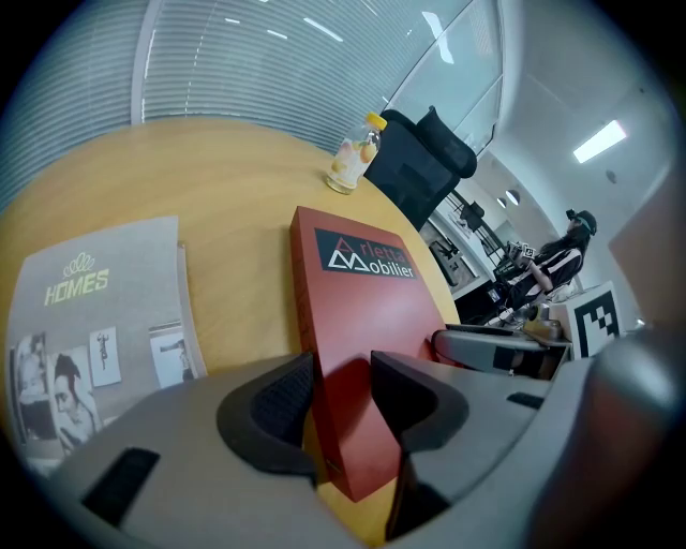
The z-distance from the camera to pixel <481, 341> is 10.5 cm.
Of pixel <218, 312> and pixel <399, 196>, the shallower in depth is pixel <218, 312>.
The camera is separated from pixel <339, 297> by 12.1 cm.
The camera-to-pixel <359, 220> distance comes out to 30.1 cm.
